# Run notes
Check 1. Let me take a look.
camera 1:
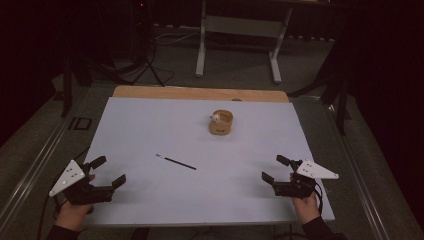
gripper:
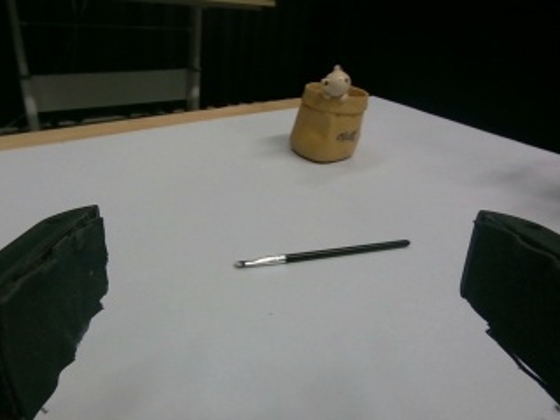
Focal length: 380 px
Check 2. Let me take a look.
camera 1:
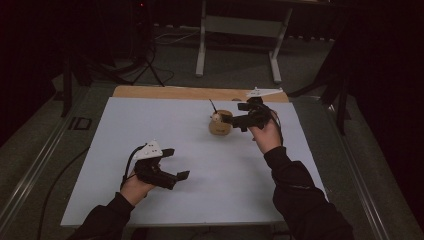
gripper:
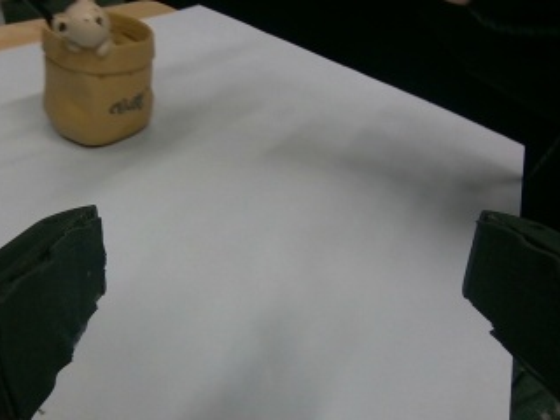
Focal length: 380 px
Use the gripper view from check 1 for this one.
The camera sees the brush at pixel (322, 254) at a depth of 29 centimeters.
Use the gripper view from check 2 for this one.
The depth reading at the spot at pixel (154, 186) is 27 centimeters.
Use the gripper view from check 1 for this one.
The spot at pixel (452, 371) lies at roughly 22 centimeters from the camera.
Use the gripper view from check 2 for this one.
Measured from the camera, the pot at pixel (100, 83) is 25 centimeters away.
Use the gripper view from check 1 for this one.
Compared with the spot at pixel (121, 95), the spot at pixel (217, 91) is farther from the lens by 53 centimeters.
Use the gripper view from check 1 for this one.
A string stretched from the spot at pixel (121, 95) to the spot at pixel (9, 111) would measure 61 centimeters.
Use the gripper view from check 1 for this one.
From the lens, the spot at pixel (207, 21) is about 196 centimeters away.
